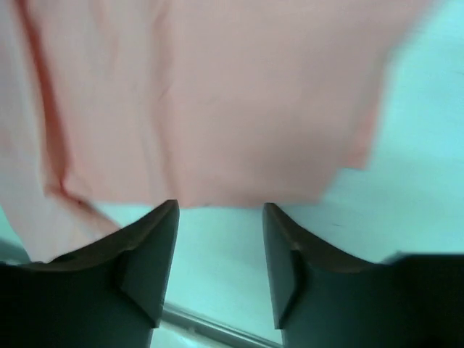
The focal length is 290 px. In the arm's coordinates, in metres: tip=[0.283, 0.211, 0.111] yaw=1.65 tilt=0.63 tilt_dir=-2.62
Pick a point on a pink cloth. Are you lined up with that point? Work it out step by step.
Pink cloth: at (148, 101)
Going straight down, the gripper lands at: (260, 161)
Gap right in the image ≈ -0.104 m
Gap up in the image ≈ 0.046 m
Image right, in the arm's axes = (cos(yaw), sin(yaw)) = (cos(1.65), sin(1.65)) = (-0.079, 0.997)
Image up, in the arm's axes = (-sin(yaw), cos(yaw)) = (-0.997, -0.079)
Move = gap right * image right + gap up * image up = -0.104 * (-0.079, 0.997) + 0.046 * (-0.997, -0.079) = (-0.038, -0.107) m
Target = tip + move = (0.283, 0.211) + (-0.038, -0.107) = (0.245, 0.104) m
Length of the move = sqrt((-0.038)^2 + (-0.107)^2) = 0.114 m
Lined up (within 0.02 m)? 0.114 >= 0.02, so no
